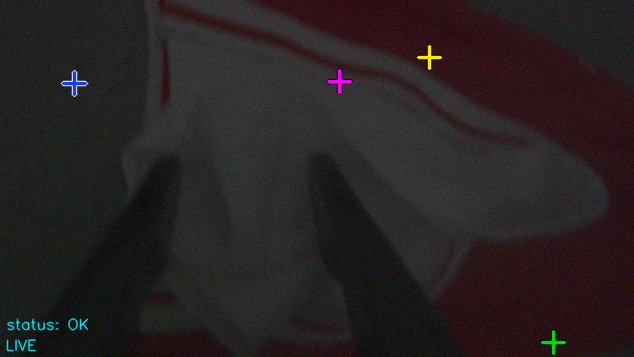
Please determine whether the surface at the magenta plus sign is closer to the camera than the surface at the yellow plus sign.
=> Yep
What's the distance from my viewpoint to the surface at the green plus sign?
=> 20.2 centimeters
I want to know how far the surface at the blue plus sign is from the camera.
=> 9.9 centimeters
